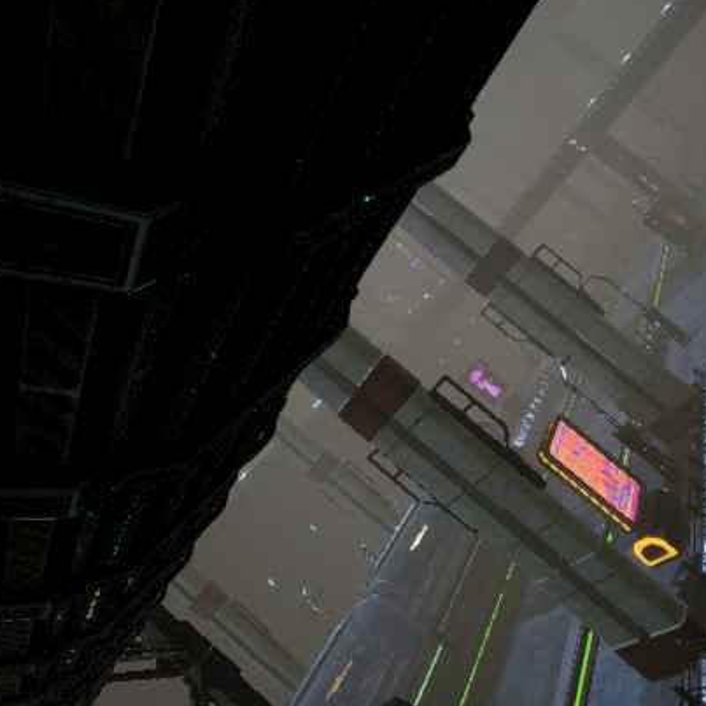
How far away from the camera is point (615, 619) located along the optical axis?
1322 centimetres

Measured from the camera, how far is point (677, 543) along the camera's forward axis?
16.6m

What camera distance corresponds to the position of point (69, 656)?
4505 millimetres

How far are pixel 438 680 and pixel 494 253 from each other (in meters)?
16.4

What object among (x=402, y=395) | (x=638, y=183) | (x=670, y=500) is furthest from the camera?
(x=638, y=183)

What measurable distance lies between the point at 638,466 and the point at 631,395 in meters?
3.31

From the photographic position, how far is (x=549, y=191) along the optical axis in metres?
53.4

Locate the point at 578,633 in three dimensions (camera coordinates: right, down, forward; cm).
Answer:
(746, 933, 1808)

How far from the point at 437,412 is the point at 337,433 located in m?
38.5

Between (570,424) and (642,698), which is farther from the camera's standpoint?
(570,424)

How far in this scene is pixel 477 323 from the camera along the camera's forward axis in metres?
76.7

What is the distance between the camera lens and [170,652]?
8.57 metres

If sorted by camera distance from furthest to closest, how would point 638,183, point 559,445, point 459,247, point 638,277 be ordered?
point 638,277 → point 638,183 → point 559,445 → point 459,247

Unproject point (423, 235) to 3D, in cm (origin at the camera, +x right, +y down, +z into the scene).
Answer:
(272, -451, 2301)

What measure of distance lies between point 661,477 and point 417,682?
38.6 ft

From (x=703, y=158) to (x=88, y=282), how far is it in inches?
3121

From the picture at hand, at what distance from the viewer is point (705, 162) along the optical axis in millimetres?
64291

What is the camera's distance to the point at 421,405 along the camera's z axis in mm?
13157

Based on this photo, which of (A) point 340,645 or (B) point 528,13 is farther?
(A) point 340,645

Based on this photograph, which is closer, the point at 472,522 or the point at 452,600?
the point at 472,522

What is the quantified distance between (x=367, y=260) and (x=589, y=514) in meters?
26.2

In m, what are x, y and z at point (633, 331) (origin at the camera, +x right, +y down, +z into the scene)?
(20.42, -1.28, 42.60)

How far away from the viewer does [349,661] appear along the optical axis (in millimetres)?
19437
